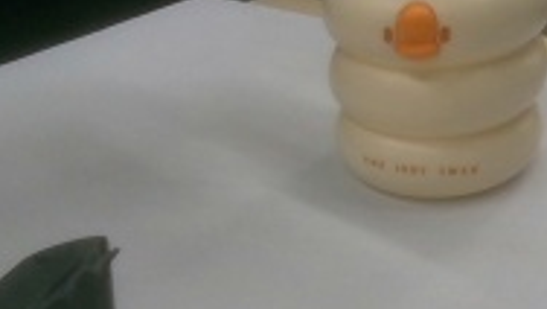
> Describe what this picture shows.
A cream, ringed cup-like container with an orange beak-like shape and small lettering stands on a white surface, with a dark object at the lower left corner.
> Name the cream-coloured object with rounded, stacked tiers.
a cup-like container
> Tell me how far it is between pixel (368, 109) and the cup at pixel (437, 83).
Approx. 35 millimetres.
> Report the depth value at pixel (184, 59).
Approx. 511 millimetres.
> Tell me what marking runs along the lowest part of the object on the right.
small reddish-orange lettering
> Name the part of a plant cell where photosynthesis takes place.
the chloroplast
